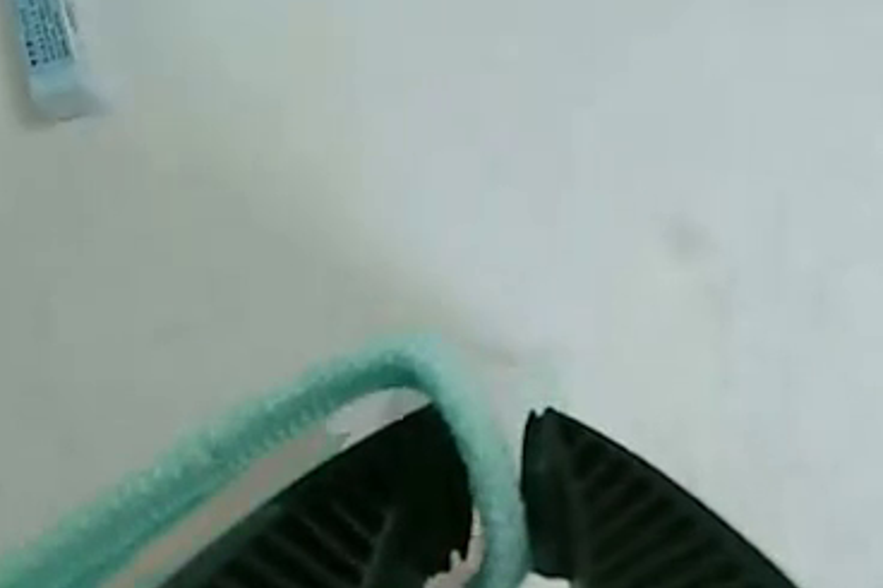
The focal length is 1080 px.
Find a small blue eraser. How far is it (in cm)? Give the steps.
Position in the image: (41, 22)
Edge pixels: (14, 34), (74, 17)
Span in the image = √((74 − 14)² + (34 − 17)²) = 62 px
Actual span ≈ 1.9 cm
Depth = focal length × actual span / span in the image = 1080 × 1.9 / 62 = 33.1 cm
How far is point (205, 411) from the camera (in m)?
0.32
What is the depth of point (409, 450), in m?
0.13
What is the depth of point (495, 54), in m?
0.35
